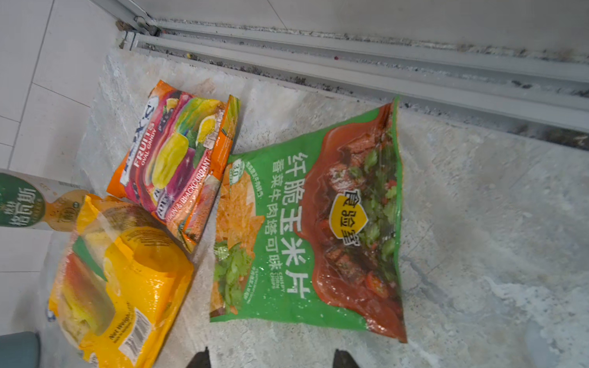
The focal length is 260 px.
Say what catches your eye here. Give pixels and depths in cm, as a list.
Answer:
- green packet (306, 224): 16.3 cm

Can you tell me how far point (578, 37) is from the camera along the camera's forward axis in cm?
17.6

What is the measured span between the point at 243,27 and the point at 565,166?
331mm

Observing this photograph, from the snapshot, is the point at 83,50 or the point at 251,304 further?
the point at 83,50

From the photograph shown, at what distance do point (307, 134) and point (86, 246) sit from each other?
227 millimetres

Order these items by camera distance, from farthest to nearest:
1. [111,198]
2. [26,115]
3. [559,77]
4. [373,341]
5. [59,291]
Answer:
1. [26,115]
2. [111,198]
3. [59,291]
4. [559,77]
5. [373,341]

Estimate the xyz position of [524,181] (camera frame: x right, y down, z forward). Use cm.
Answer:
(11.4, 0.0, 14.4)

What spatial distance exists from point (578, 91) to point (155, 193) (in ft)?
1.014

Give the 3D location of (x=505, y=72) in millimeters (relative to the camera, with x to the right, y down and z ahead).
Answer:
(140, -68, 201)

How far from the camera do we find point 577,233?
131 mm

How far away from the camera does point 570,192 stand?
13.6 cm

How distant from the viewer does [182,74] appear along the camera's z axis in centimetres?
30.9

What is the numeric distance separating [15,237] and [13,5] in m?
0.334

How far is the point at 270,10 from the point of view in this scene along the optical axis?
287mm

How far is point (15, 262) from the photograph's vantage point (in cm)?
41.6

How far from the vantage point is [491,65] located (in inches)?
8.10

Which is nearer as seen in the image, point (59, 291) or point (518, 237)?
point (518, 237)

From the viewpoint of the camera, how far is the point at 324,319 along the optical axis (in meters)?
0.149
